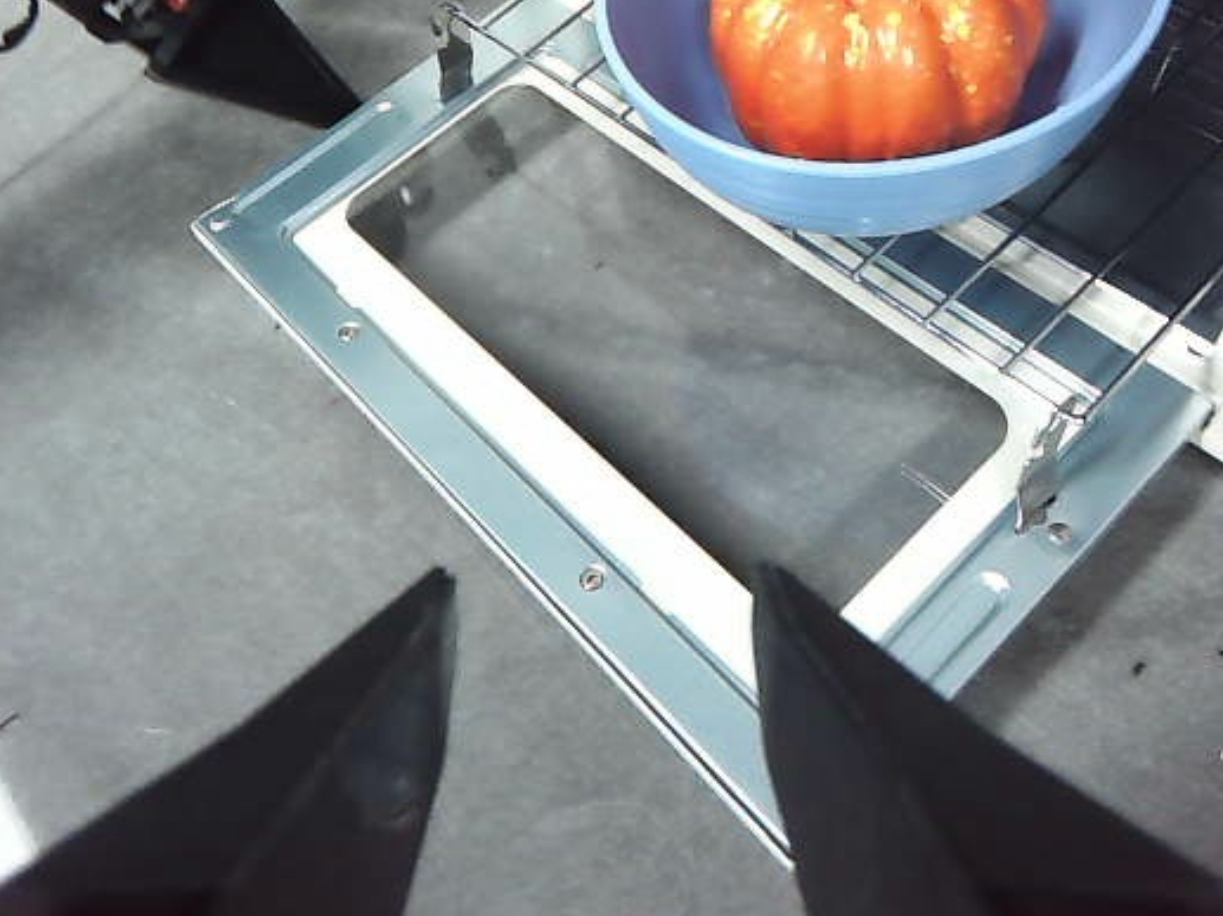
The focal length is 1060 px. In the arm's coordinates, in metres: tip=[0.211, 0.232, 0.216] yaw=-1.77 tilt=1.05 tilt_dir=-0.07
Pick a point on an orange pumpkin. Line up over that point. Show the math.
Orange pumpkin: at (876, 5)
Where the gripper would land: below the image
Offset right in the image: about 0.054 m
Offset up in the image: about 0.161 m
Image right, in the arm's axes = (cos(yaw), sin(yaw)) = (cos(-1.77), sin(-1.77)) = (-0.198, -0.980)
Image up, in the arm's axes = (-sin(yaw), cos(yaw)) = (0.980, -0.198)
Move = offset right * image right + offset up * image up = 0.054 * (-0.198, -0.980) + 0.161 * (0.980, -0.198) = (0.147, -0.085) m
Target = tip + move = (0.211, 0.232) + (0.147, -0.085) = (0.358, 0.147) m
Distance to move = sqrt(0.147^2 + (-0.085)^2) = 0.170 m
Lined up to begin with (within 0.02 m)? 0.170 >= 0.02, so no
